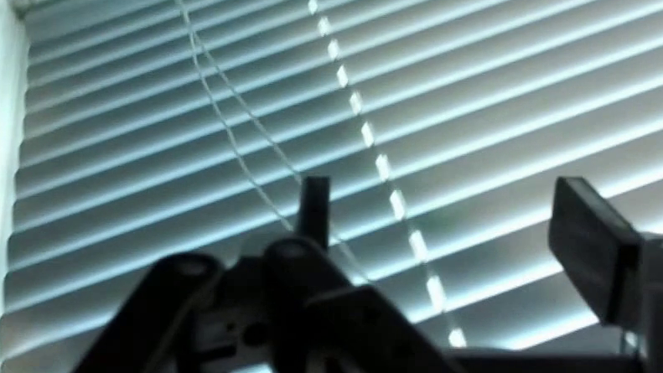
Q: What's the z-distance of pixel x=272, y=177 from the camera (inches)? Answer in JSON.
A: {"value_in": 12.4}
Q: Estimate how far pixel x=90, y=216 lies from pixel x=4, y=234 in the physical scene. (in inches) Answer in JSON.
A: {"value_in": 1.9}
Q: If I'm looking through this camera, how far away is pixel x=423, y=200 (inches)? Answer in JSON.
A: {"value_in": 11.3}
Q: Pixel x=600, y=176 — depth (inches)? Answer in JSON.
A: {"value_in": 10.9}
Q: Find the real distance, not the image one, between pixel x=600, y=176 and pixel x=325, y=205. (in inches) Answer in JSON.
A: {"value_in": 7.1}
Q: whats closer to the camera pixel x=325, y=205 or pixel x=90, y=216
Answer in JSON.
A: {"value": "pixel x=325, y=205"}
